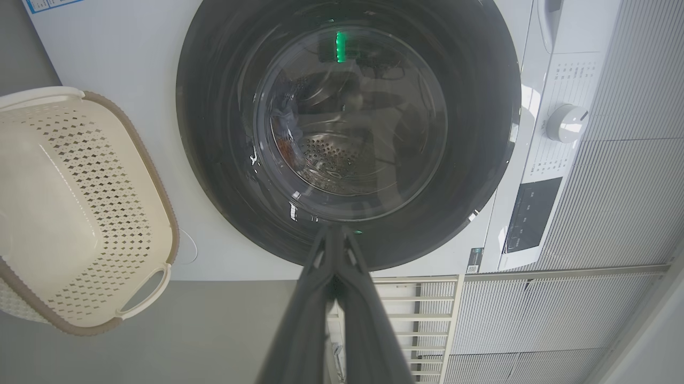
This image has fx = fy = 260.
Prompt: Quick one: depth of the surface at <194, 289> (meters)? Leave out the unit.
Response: 0.670

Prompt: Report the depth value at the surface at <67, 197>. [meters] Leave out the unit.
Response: 0.388

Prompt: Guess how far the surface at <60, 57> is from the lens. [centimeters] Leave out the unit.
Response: 34.9

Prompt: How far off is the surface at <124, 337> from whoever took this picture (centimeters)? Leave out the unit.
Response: 46.1

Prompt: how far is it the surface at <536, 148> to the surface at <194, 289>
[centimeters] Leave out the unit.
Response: 80.3

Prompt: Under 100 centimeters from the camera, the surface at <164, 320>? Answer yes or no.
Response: Yes.

